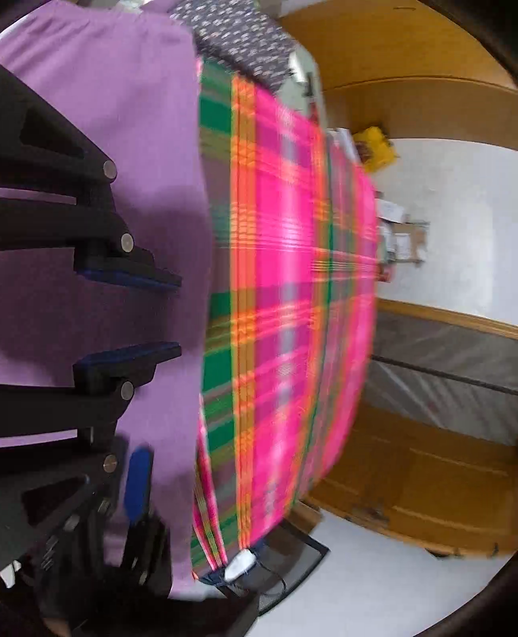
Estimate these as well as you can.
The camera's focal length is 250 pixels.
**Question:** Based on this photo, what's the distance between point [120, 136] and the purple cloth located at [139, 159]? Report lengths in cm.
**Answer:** Roughly 2.1 cm in a straight line.

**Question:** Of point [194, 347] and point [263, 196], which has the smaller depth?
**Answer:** That's point [194, 347].

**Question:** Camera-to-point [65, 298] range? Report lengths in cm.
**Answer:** Approximately 10.1 cm.

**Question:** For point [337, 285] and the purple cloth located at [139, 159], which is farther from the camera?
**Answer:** Farther: point [337, 285]

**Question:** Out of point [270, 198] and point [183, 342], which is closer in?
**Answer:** Point [183, 342], by the look of it.

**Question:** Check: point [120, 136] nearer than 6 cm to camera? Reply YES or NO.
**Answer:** NO

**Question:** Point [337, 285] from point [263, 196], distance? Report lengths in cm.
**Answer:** Looks like 18.4 cm.

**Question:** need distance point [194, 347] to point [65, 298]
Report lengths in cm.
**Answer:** I get 8.1 cm.

